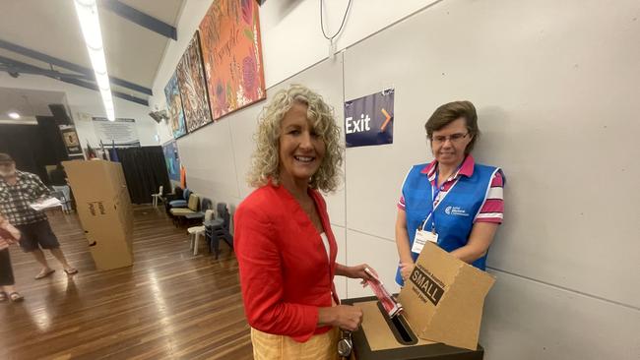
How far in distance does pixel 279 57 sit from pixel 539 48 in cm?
203

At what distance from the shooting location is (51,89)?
7.66 m

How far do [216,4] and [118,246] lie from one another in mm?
4183

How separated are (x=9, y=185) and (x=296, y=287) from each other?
169 inches

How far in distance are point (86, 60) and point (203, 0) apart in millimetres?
6279

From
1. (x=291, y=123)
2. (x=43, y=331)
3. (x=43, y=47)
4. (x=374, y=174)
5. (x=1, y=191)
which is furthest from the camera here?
(x=43, y=47)

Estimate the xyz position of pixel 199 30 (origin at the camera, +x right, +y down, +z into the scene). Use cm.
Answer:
(-226, -282, 391)

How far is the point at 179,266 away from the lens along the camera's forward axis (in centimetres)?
339

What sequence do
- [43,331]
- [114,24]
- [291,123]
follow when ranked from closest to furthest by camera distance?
[291,123] < [43,331] < [114,24]

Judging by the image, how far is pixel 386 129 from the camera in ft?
4.47

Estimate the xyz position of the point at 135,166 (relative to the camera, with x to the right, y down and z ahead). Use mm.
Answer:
(-7995, -576, 9016)

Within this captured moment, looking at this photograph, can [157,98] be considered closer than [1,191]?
No

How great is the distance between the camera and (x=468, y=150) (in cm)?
95

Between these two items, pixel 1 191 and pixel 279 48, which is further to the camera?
pixel 1 191

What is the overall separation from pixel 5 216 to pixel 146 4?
14.2 ft

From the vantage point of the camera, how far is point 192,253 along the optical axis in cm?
383

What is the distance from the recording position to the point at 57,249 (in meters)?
3.17

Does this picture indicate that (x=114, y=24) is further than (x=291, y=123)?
Yes

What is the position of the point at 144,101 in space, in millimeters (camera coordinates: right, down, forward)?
(-8152, -3631, 9656)

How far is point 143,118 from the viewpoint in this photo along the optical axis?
988 cm

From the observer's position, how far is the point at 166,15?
15.0 feet

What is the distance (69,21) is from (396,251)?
27.6 feet

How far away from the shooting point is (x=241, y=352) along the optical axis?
181 cm
